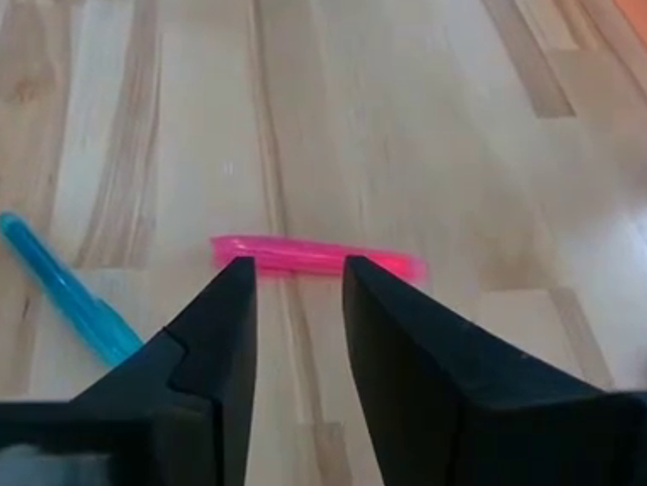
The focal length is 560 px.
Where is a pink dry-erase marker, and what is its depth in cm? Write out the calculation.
Pixel: (284, 254)
Opposite edges: (213, 248), (425, 266)
Apparent size = sqrt((425 - 213)^2 + (266 - 248)^2) = 213 px
True size ≈ 8.9 cm
Distance from the camera = focal length * true size / apparent size = 560 * 8.9 / 213 = 23.4 cm
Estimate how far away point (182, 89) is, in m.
0.281
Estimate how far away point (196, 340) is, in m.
0.071
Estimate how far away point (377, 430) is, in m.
0.087
